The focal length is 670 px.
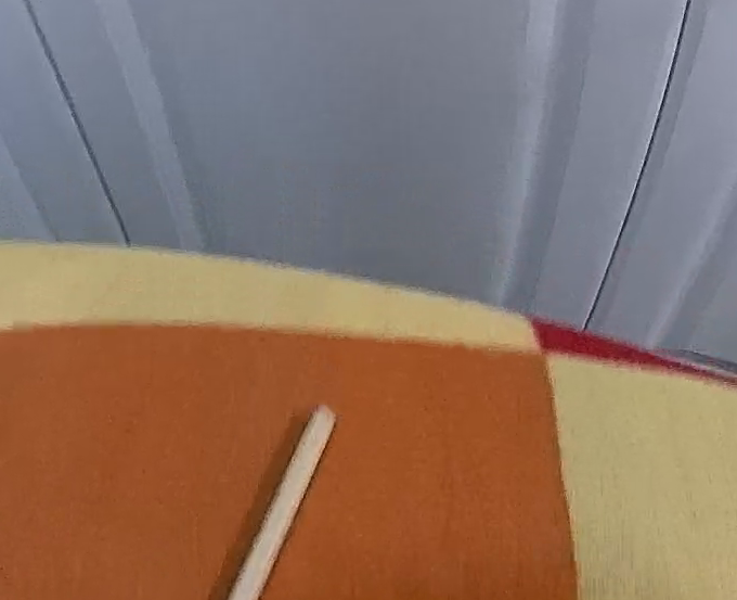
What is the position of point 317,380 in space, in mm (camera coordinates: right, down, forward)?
(-13, 21, 169)

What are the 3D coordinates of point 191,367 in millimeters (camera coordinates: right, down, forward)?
(-47, 17, 172)

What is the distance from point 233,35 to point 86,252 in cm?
30.1

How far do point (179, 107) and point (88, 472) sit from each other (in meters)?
0.411

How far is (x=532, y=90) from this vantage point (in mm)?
454

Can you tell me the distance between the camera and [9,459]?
0.155m

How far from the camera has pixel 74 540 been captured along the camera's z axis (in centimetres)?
14.1

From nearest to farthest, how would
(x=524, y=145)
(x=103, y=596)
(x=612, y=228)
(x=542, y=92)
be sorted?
(x=103, y=596)
(x=542, y=92)
(x=524, y=145)
(x=612, y=228)

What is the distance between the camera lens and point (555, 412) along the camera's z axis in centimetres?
16.4

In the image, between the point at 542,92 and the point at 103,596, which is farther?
the point at 542,92

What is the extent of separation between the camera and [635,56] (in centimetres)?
41.2

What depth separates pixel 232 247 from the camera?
63.3 cm

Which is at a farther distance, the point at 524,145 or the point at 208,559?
the point at 524,145

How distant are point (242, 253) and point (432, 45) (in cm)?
29.1

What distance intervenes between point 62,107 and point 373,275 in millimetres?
317

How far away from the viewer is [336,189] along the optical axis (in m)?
0.558

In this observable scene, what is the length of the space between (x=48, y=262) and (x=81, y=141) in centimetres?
38.1

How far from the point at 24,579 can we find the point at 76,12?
1.421 feet

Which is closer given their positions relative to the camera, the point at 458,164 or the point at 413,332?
the point at 413,332

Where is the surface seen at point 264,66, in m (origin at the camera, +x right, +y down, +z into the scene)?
(-0.066, -0.175, 0.469)

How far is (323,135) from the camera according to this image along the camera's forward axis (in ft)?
1.689

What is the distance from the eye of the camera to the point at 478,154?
50.9 centimetres

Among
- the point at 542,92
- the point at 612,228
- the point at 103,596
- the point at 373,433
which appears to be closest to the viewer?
the point at 103,596
